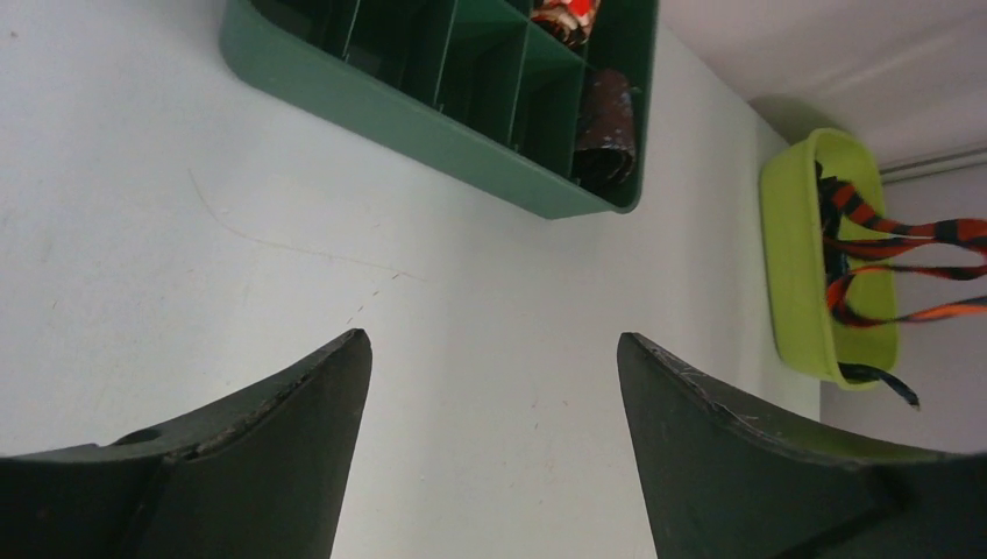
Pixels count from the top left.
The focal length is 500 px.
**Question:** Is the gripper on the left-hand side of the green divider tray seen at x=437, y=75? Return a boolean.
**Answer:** False

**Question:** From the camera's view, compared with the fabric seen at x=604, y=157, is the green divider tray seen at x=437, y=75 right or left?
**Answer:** left

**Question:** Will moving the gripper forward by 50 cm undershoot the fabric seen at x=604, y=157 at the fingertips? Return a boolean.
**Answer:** False

